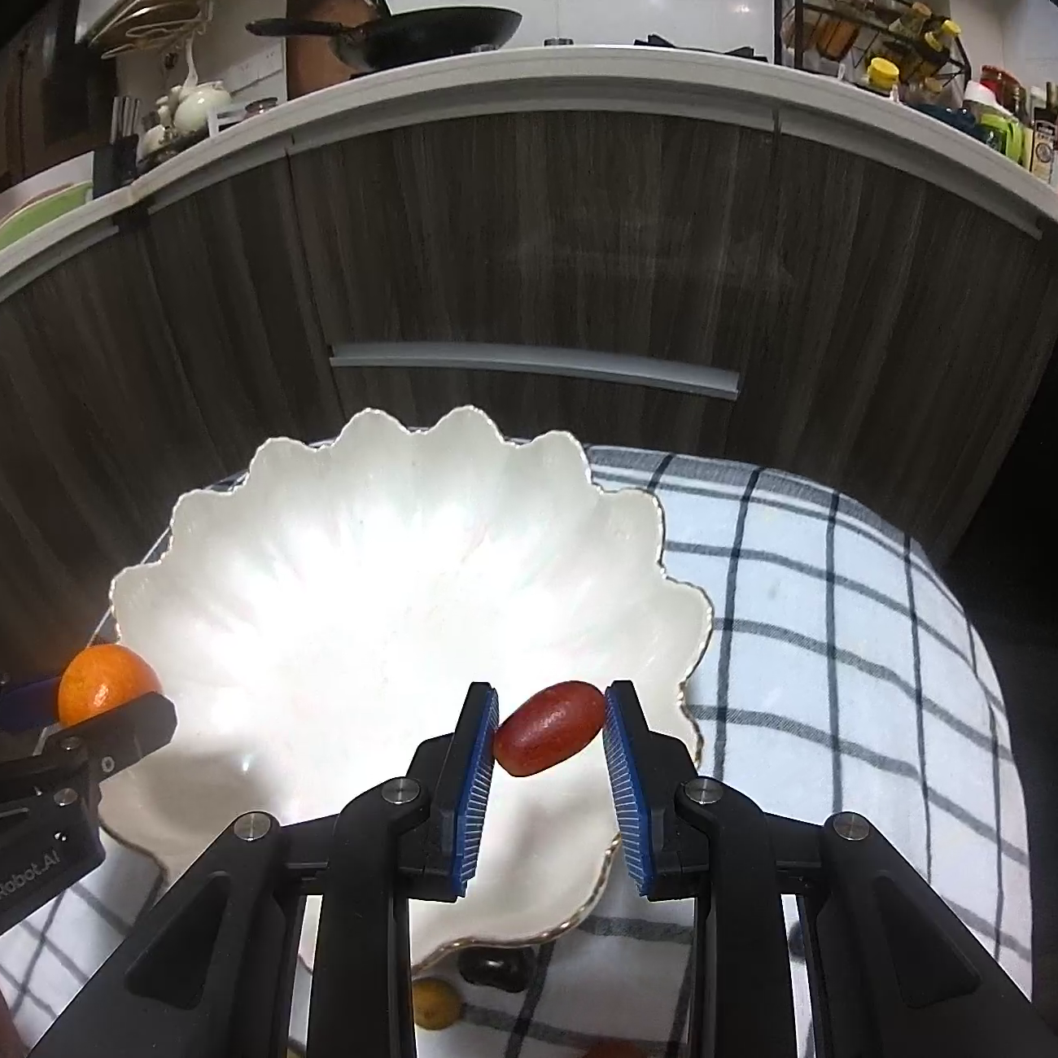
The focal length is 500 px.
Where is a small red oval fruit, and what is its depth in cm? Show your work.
Position in the image: (548, 727)
Opposite edges: (501, 766), (599, 690)
Size in the image = √((599 - 501)² + (766 - 690)²) = 124 px
Physical size ≈ 3.0 cm
Depth = focal length × physical size / size in the image = 500 × 3.0 / 124 = 12.1 cm
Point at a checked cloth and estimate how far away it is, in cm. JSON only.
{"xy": [828, 587], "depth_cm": 26.9}
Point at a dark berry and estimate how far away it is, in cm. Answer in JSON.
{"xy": [495, 969], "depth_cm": 13.5}
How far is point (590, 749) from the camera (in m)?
0.198
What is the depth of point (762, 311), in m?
0.490
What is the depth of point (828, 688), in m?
0.226
